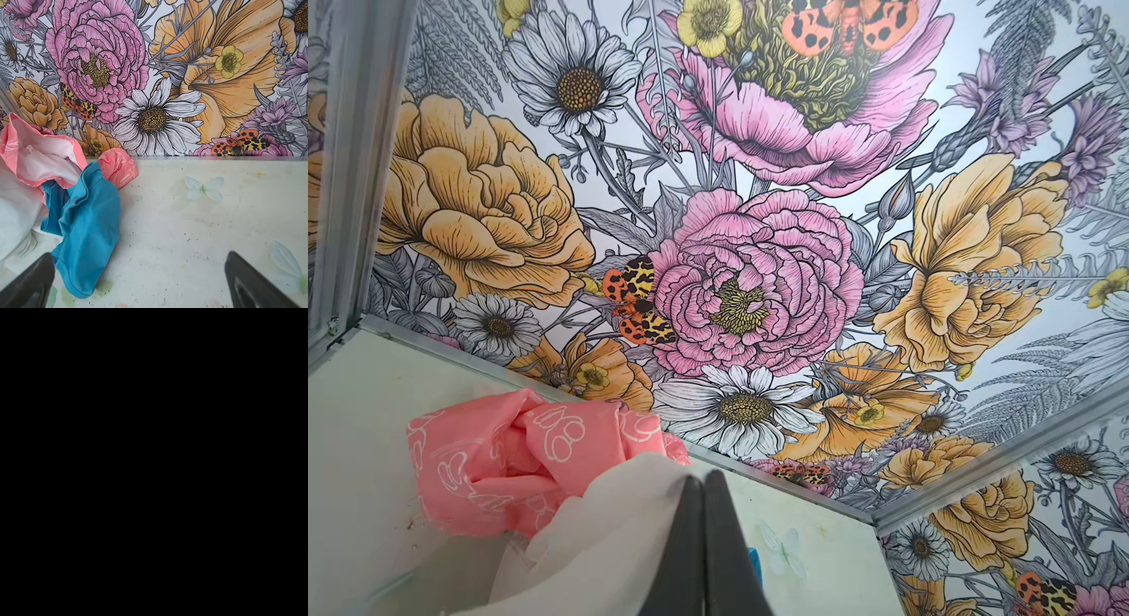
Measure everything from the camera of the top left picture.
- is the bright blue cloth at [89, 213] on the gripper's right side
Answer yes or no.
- no
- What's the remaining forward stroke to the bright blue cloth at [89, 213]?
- around 20.2 centimetres
